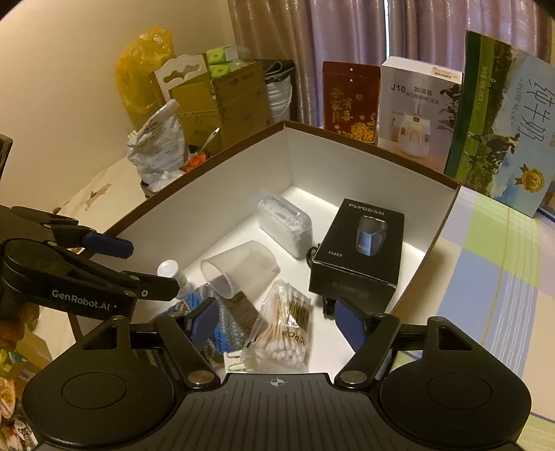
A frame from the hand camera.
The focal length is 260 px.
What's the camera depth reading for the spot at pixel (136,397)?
Roughly 1.8 in.
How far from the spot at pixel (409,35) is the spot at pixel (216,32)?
Roughly 47.9 in.
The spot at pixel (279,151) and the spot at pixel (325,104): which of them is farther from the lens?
The spot at pixel (325,104).
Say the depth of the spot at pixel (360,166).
Roughly 11.4 in.
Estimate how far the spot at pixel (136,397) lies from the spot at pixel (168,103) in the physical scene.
Roughly 40.0 in.
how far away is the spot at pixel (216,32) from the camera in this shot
Roughly 51.2 in.
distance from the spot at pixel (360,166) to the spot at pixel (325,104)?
Roughly 8.4 in.
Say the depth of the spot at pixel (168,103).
Roughly 32.2 in.
